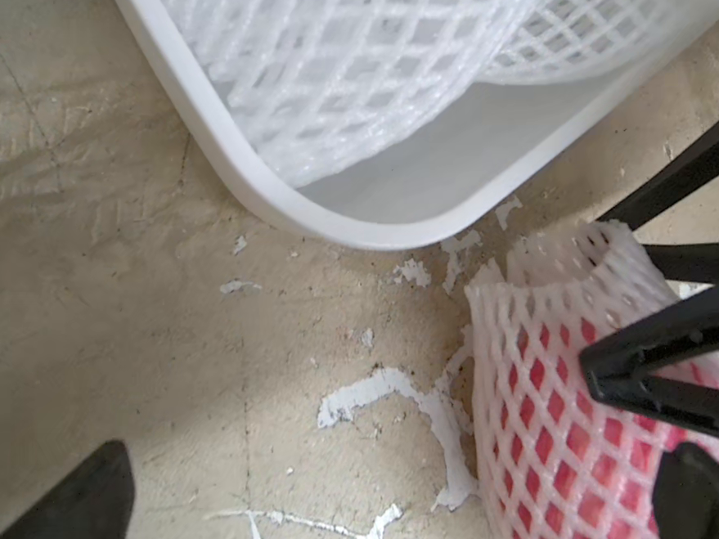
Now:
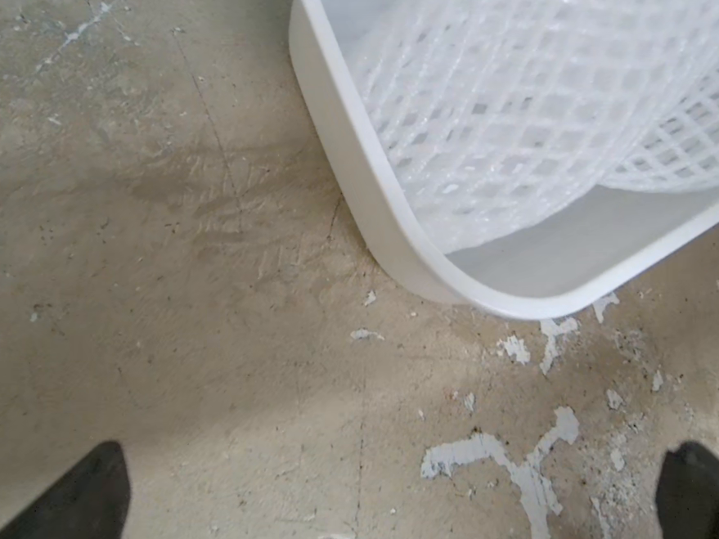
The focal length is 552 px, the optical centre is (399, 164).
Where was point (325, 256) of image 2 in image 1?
[177, 204]
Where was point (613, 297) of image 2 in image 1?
[514, 201]
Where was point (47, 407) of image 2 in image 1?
out of view
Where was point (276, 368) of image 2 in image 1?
[128, 343]
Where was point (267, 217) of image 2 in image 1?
[94, 168]
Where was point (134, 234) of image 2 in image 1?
out of view
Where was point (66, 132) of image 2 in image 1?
out of view
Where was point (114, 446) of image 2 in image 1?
on the gripper
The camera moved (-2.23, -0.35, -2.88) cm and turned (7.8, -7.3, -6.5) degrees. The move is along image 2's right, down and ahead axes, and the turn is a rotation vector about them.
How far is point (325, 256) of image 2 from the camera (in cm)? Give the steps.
Match in image 1: (177, 204)
Lens distortion: small
Corrected for the turn = (177, 204) rotated by (-7.8, 7.3, 6.5) degrees = (245, 256)
Disparity in x = 245 - 325 = -80 px
Pixels from centre = 245 - 399 = -154 px
Depth = (focal length × move right - pixels from centre × move ahead) / disparity = (552 × (-2.23) - (-154) × (-2.88)) / (-80) = (-1230.96 - 443.52) / (-80) = -1674.48 / (-80) = 20.9 cm
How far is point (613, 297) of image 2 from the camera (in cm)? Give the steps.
Match in image 1: (514, 201)
Lens distortion: small, but non-square pixels can throw off triangulation
Depth by eye ≈ 25.4 cm
